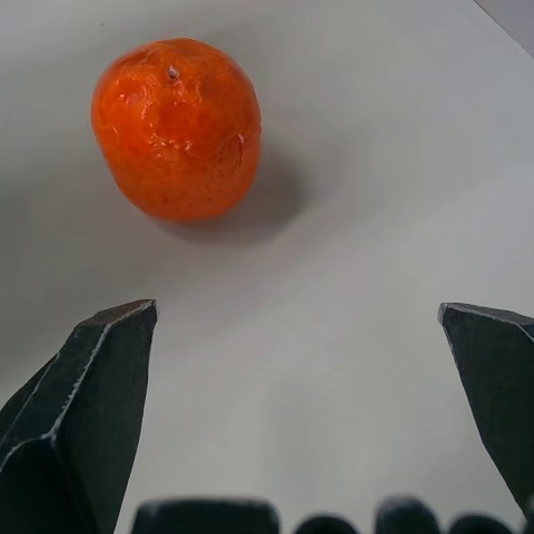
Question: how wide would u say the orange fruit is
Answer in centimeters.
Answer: About 6.3 cm

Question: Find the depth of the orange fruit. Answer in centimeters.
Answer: About 15.4 cm

